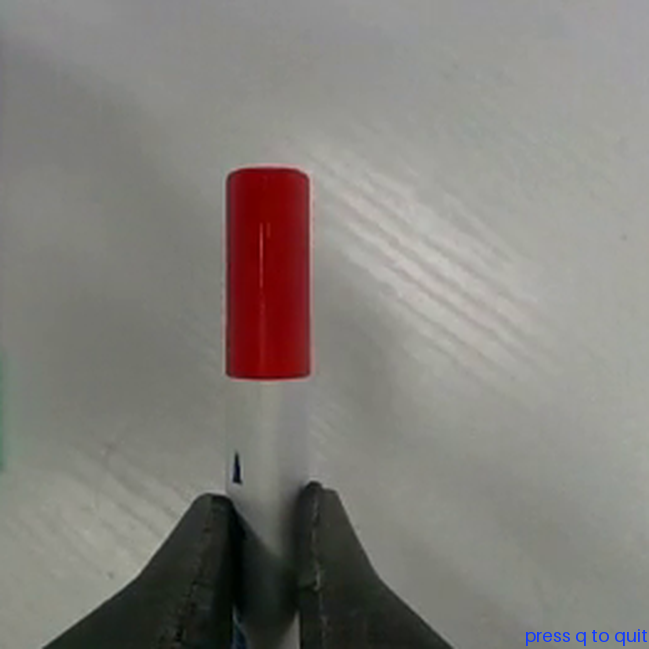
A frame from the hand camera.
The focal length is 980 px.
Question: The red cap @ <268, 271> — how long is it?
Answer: 3 centimetres

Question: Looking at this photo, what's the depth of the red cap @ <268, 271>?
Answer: 14 centimetres

